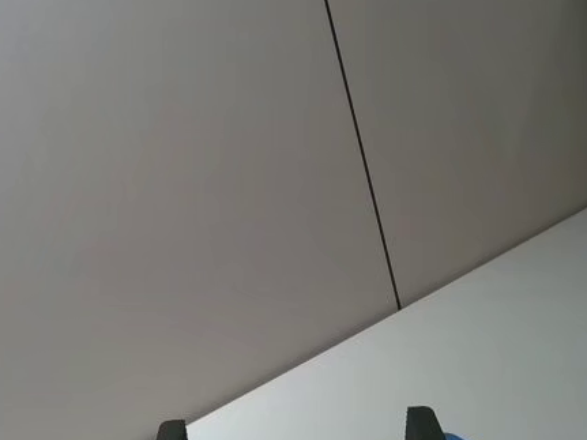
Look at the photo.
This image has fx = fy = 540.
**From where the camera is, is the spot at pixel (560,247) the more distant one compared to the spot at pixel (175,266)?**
Yes.

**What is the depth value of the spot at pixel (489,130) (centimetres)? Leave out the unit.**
70.1

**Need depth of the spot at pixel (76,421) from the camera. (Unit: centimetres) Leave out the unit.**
48.6

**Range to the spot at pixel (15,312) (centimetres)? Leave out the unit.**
45.1

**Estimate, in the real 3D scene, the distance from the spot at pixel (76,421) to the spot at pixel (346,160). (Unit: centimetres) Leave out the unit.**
38.6

